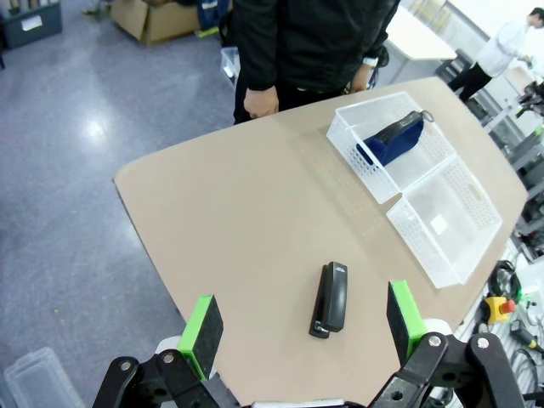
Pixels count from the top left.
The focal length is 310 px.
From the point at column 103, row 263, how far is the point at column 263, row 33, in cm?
Approximately 111.1cm.
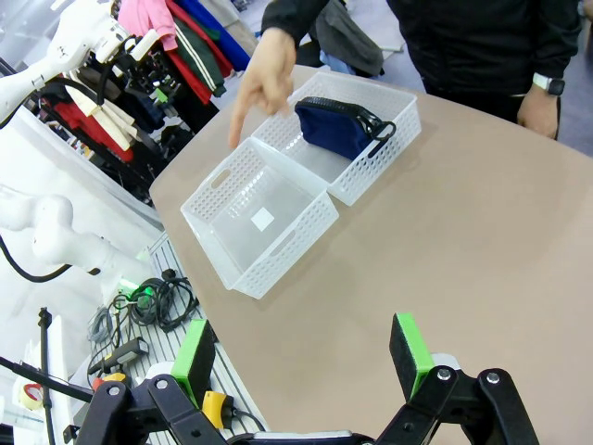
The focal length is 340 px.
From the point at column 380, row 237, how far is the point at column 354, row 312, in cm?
Approximately 11.8cm.
